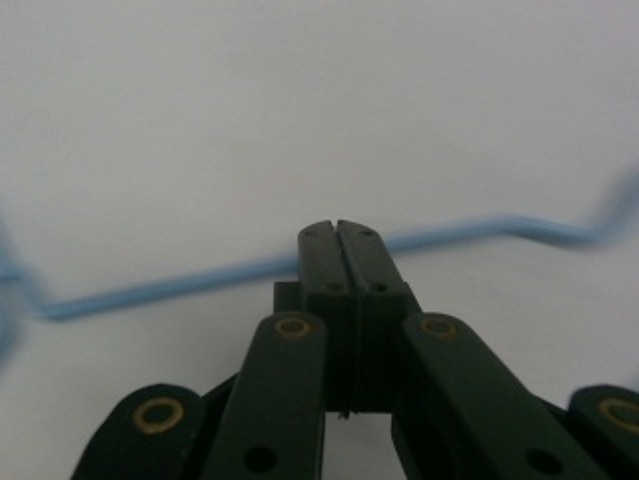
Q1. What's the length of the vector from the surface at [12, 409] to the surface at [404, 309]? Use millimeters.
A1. 109 mm

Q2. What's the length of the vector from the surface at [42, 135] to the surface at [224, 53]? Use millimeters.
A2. 62 mm

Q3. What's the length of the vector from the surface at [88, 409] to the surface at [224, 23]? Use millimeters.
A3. 121 mm

